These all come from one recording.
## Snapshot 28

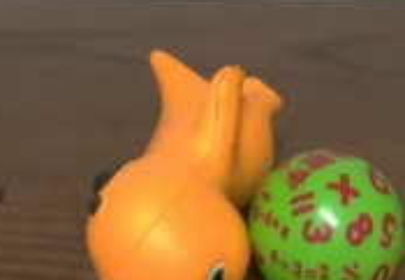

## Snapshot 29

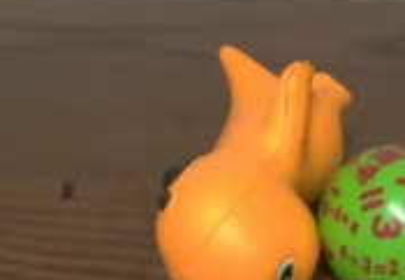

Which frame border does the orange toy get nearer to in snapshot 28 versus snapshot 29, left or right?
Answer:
left
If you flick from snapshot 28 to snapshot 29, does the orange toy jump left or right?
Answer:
right
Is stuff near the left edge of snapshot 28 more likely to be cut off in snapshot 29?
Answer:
no
